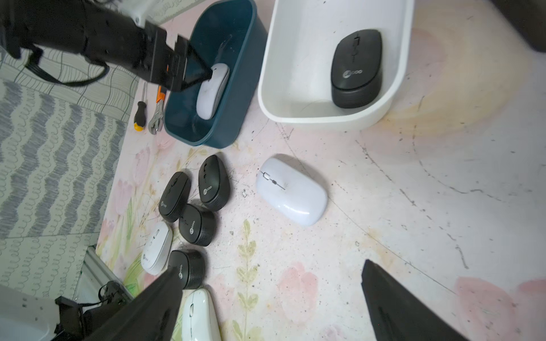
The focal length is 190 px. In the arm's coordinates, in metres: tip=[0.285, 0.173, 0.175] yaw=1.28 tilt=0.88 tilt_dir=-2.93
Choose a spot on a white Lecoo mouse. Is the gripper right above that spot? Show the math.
White Lecoo mouse: at (287, 188)
Going straight down, the gripper lands at: (339, 247)
Gap right in the picture ≈ -0.054 m
Gap up in the picture ≈ 0.066 m
Picture right, in the arm's axes = (cos(yaw), sin(yaw)) = (cos(1.28), sin(1.28)) = (0.287, 0.958)
Picture up, in the arm's axes = (-sin(yaw), cos(yaw)) = (-0.958, 0.287)
Move = gap right × picture right + gap up × picture up = -0.054 × (0.287, 0.958) + 0.066 × (-0.958, 0.287) = (-0.079, -0.033) m
New position = tip + move = (0.285, 0.173) + (-0.079, -0.033) = (0.206, 0.140) m
Length of the move = √((-0.079)² + (-0.033)²) = 0.086 m
Lined up (within 0.02 m)? 0.086 ≥ 0.02, so no
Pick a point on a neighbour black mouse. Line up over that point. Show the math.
Neighbour black mouse: at (173, 200)
Going straight down, the gripper lands at: (339, 247)
Gap right in the picture ≈ -0.303 m
Gap up in the picture ≈ 0.065 m
Picture right, in the arm's axes = (cos(yaw), sin(yaw)) = (cos(1.28), sin(1.28)) = (0.287, 0.958)
Picture up, in the arm's axes = (-sin(yaw), cos(yaw)) = (-0.958, 0.287)
Move = gap right × picture right + gap up × picture up = -0.303 × (0.287, 0.958) + 0.065 × (-0.958, 0.287) = (-0.149, -0.272) m
New position = tip + move = (0.285, 0.173) + (-0.149, -0.272) = (0.136, -0.099) m
Length of the move = √((-0.149)² + (-0.272)²) = 0.310 m
Lined up before the move (within 0.02 m)? 0.310 ≥ 0.02, so no
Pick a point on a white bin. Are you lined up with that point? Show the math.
White bin: at (310, 26)
Going straight down, the gripper lands at: (339, 247)
Gap right in the picture ≈ -0.014 m
Gap up in the picture ≈ 0.308 m
Picture right, in the arm's axes = (cos(yaw), sin(yaw)) = (cos(1.28), sin(1.28)) = (0.287, 0.958)
Picture up, in the arm's axes = (-sin(yaw), cos(yaw)) = (-0.958, 0.287)
Move = gap right × picture right + gap up × picture up = -0.014 × (0.287, 0.958) + 0.308 × (-0.958, 0.287) = (-0.299, 0.075) m
New position = tip + move = (0.285, 0.173) + (-0.299, 0.075) = (-0.014, 0.248) m
Length of the move = √((-0.299)² + 0.075²) = 0.308 m
Lined up (within 0.02 m)? 0.308 ≥ 0.02, so no
